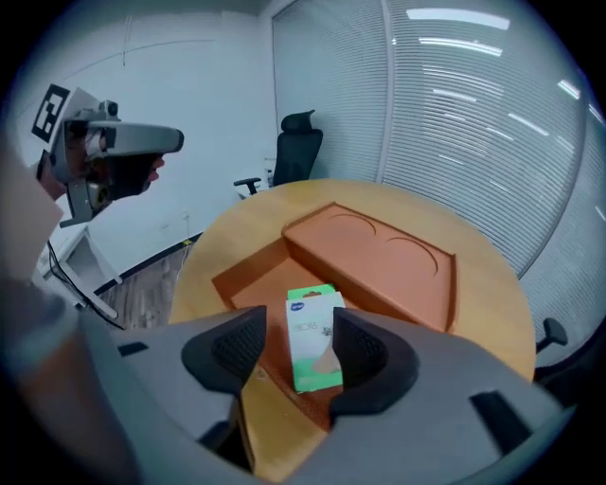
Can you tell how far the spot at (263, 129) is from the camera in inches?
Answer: Close to 55.9 in.
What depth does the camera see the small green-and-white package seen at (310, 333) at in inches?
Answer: That's 5.6 in.
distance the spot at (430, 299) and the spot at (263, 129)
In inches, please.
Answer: The distance is about 77.4 in.
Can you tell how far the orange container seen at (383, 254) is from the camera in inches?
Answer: The camera is 7.2 in from the orange container seen at (383, 254).
